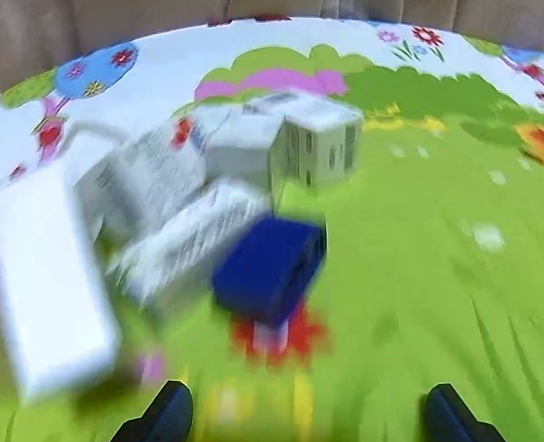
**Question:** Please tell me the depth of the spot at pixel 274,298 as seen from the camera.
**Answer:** 117 millimetres or so.

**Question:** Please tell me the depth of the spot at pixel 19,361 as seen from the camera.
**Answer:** 80 millimetres or so.

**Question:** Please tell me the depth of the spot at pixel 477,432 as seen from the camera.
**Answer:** 68 millimetres or so.

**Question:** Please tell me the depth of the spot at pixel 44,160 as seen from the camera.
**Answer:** 273 millimetres or so.

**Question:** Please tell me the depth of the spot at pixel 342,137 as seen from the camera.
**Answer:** 192 millimetres or so.

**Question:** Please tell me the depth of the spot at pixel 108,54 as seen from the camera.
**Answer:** 327 millimetres or so.

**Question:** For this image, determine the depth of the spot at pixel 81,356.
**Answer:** Depth: 86 millimetres.

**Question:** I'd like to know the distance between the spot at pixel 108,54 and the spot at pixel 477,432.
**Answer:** About 431 millimetres.

